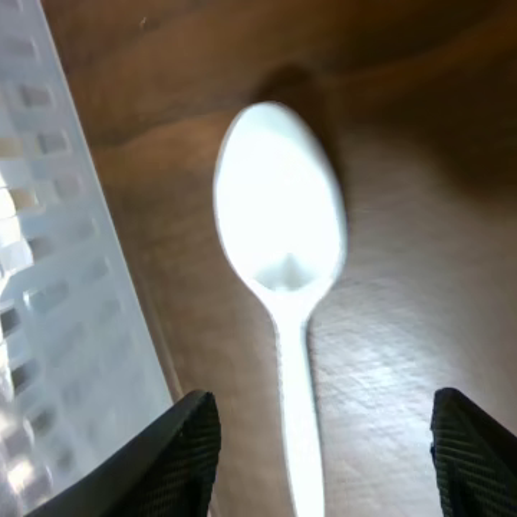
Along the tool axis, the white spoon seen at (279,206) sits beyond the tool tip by 6.2cm.
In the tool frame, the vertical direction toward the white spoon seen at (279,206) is up.
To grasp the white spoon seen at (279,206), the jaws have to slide left.
